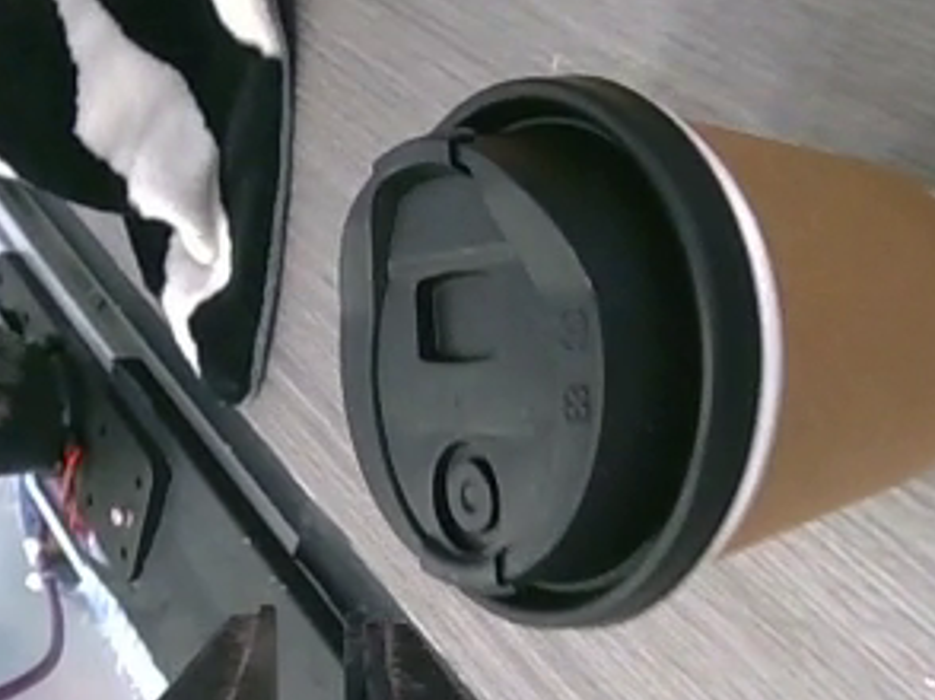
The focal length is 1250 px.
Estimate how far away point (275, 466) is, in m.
0.484
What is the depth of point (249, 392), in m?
0.461
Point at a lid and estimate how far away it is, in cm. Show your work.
Position in the image: (554, 338)
Endpoints: (550, 81), (550, 625)
Size in the image = 625 - 81 = 544 px
Physical size ≈ 8.4 cm
Distance = focal length * physical size / size in the image = 1250 * 8.4 / 544 = 19.3 cm
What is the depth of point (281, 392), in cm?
45.2
